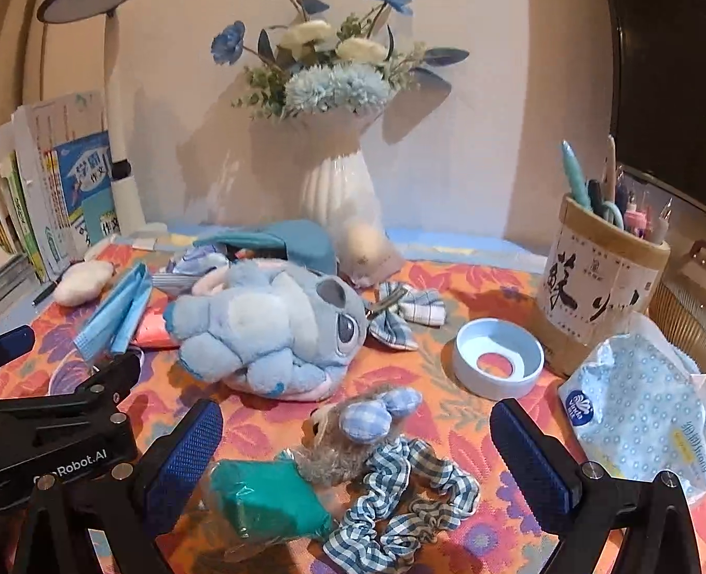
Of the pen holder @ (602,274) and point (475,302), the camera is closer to the pen holder @ (602,274).
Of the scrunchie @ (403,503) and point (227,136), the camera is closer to the scrunchie @ (403,503).
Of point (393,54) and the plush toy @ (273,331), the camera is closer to the plush toy @ (273,331).
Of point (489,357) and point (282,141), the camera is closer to point (489,357).
